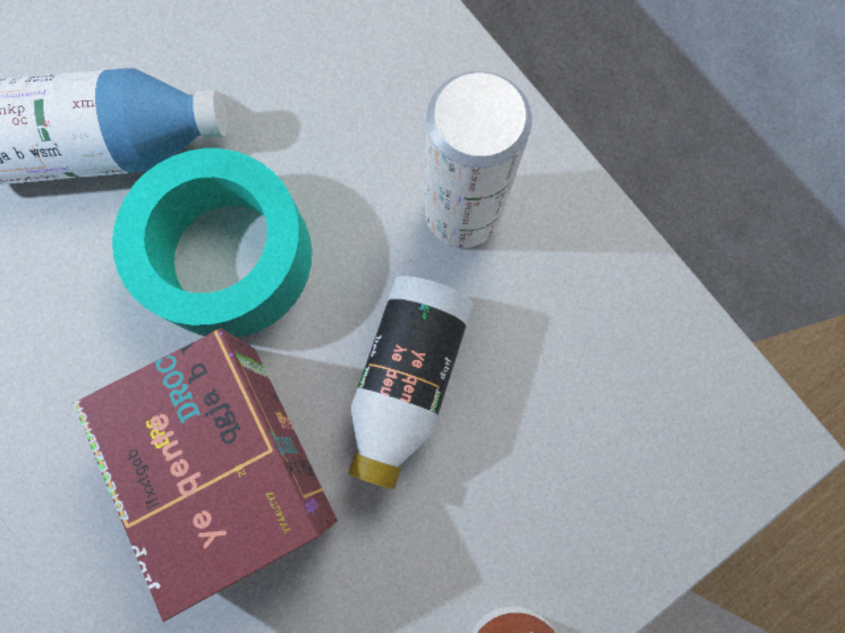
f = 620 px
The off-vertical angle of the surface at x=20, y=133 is 55 degrees.
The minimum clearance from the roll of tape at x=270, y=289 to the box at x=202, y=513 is 10 millimeters.
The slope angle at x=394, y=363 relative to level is 17 degrees.
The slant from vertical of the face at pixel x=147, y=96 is 58 degrees.
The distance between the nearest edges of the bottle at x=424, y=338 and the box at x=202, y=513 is 22 millimeters.
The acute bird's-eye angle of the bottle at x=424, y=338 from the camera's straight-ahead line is 18 degrees.
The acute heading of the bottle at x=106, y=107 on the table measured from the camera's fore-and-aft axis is 84 degrees.
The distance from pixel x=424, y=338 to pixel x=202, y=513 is 153 millimeters.
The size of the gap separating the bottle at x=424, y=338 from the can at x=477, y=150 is 41 millimeters.
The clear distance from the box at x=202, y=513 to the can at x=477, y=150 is 144 millimeters.
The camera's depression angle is 78 degrees.
